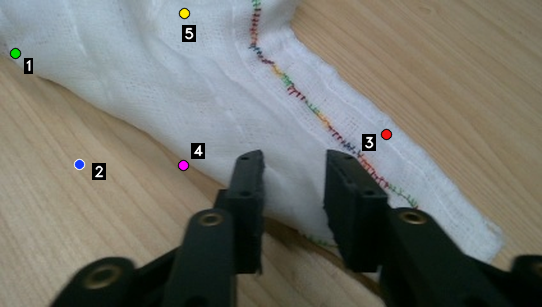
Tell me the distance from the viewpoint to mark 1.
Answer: The camera is separated from mark 1 by 11.9 cm.
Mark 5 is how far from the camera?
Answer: The image puts mark 5 at a depth of 14.0 cm.
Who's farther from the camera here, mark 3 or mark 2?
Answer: Of the two, mark 3 and mark 2, the farther is mark 3.
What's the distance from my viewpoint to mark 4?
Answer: The z-distance from the camera to mark 4 is 12.0 cm.
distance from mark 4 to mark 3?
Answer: The 3D distance between mark 4 and mark 3 comes to 9.5 cm.
